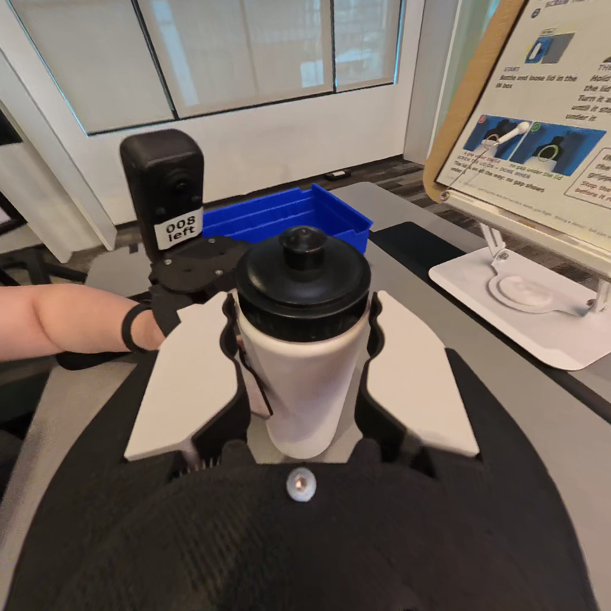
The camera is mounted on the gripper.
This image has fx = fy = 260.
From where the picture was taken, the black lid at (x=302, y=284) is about 11.0 cm away.
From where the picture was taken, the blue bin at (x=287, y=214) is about 53.4 cm away.
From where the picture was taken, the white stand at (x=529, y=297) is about 36.3 cm away.
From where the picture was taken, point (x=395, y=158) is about 334.2 cm away.
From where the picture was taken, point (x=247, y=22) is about 206.9 cm away.
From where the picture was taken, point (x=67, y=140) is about 201.4 cm away.
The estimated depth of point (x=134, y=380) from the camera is 7.7 cm.
